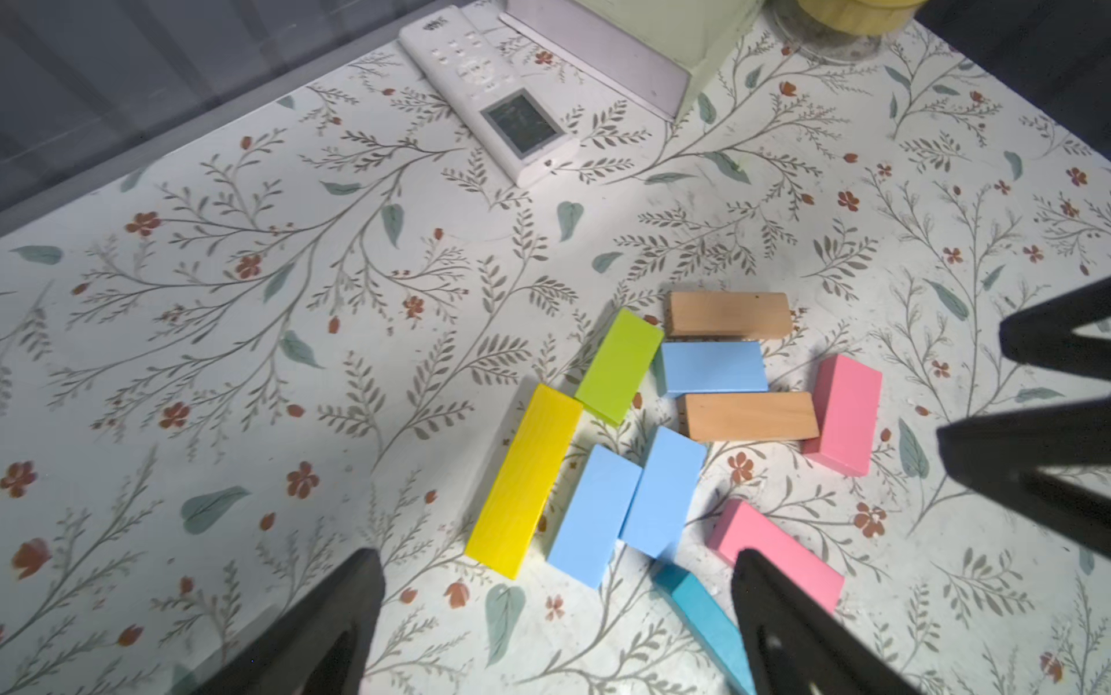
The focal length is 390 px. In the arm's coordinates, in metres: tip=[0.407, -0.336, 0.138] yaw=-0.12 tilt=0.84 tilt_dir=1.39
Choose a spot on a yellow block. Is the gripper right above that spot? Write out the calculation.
Yellow block: at (499, 537)
Spot straight below the gripper: (540, 535)
Error right in the picture ≈ -0.020 m
Error up in the picture ≈ 0.000 m
Picture right, in the arm's axes = (cos(yaw), sin(yaw)) = (cos(-0.12), sin(-0.12)) = (0.993, -0.120)
Picture up, in the arm's axes = (-sin(yaw), cos(yaw)) = (0.120, 0.993)
Move = error right × picture right + error up × picture up = -0.020 × (0.993, -0.120) + 0.000 × (0.120, 0.993) = (-0.020, 0.002) m
New position = tip + move = (0.407, -0.336) + (-0.020, 0.002) = (0.387, -0.334) m
Length of the move = √((-0.020)² + 0.002²) = 0.02010 m
Lined up (within 0.02 m)? 0.02010 ≥ 0.02, so no
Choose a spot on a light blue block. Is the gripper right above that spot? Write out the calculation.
Light blue block: at (580, 553)
Spot straight below the gripper: (540, 535)
Error right in the picture ≈ 0.020 m
Error up in the picture ≈ -0.008 m
Picture right, in the arm's axes = (cos(yaw), sin(yaw)) = (cos(-0.12), sin(-0.12)) = (0.993, -0.120)
Picture up, in the arm's axes = (-sin(yaw), cos(yaw)) = (0.120, 0.993)
Move = error right × picture right + error up × picture up = 0.020 × (0.993, -0.120) + (-0.008) × (0.120, 0.993) = (0.019, -0.010) m
New position = tip + move = (0.407, -0.336) + (0.019, -0.010) = (0.426, -0.346) m
Length of the move = √(0.019² + (-0.010)²) = 0.021 m
Lined up (within 0.02 m)? 0.021 ≥ 0.02, so no
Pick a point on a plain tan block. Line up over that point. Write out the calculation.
Plain tan block: at (715, 416)
Spot straight below the gripper: (540, 535)
Error right in the picture ≈ 0.099 m
Error up in the picture ≈ 0.057 m
Picture right, in the arm's axes = (cos(yaw), sin(yaw)) = (cos(-0.12), sin(-0.12)) = (0.993, -0.120)
Picture up, in the arm's axes = (-sin(yaw), cos(yaw)) = (0.120, 0.993)
Move = error right × picture right + error up × picture up = 0.099 × (0.993, -0.120) + 0.057 × (0.120, 0.993) = (0.105, 0.045) m
New position = tip + move = (0.407, -0.336) + (0.105, 0.045) = (0.512, -0.291) m
Length of the move = √(0.105² + 0.045²) = 0.114 m
Lined up before the move (within 0.02 m)? 0.114 ≥ 0.02, so no
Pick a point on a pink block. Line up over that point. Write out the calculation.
Pink block: at (742, 529)
Spot straight below the gripper: (540, 535)
Error right in the picture ≈ 0.106 m
Error up in the picture ≈ 0.002 m
Picture right, in the arm's axes = (cos(yaw), sin(yaw)) = (cos(-0.12), sin(-0.12)) = (0.993, -0.120)
Picture up, in the arm's axes = (-sin(yaw), cos(yaw)) = (0.120, 0.993)
Move = error right × picture right + error up × picture up = 0.106 × (0.993, -0.120) + 0.002 × (0.120, 0.993) = (0.105, -0.011) m
New position = tip + move = (0.407, -0.336) + (0.105, -0.011) = (0.512, -0.347) m
Length of the move = √(0.105² + (-0.011)²) = 0.106 m
Lined up before the move (within 0.02 m)? 0.106 ≥ 0.02, so no
